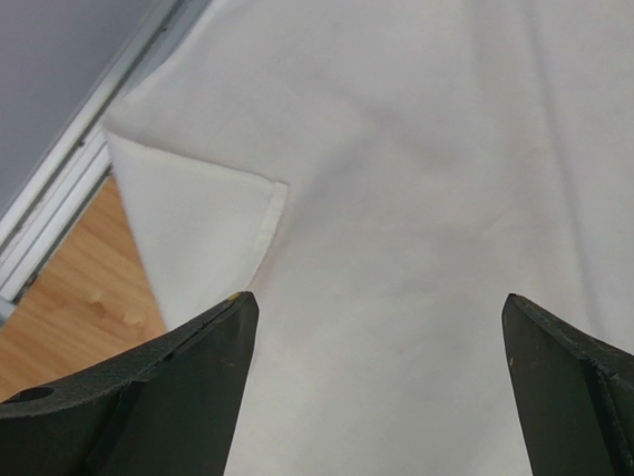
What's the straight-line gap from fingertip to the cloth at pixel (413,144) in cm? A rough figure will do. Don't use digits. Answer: Twenty centimetres.
